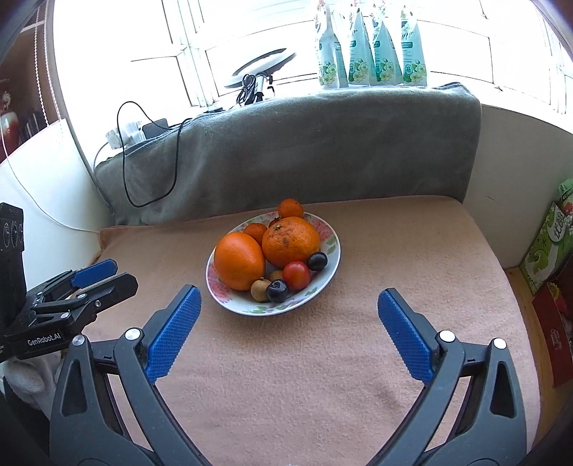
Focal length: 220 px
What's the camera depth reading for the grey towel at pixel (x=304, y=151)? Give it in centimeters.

30.7 cm

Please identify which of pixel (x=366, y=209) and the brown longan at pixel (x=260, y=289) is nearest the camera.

The brown longan at pixel (x=260, y=289)

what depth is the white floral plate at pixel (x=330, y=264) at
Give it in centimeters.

25.1 cm

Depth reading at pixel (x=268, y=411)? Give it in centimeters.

15.2 cm

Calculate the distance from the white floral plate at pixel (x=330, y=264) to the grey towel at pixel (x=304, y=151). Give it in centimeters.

16.5 cm

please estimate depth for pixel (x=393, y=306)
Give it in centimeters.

9.1 cm

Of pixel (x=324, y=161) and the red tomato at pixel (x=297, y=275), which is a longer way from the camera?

Pixel (x=324, y=161)

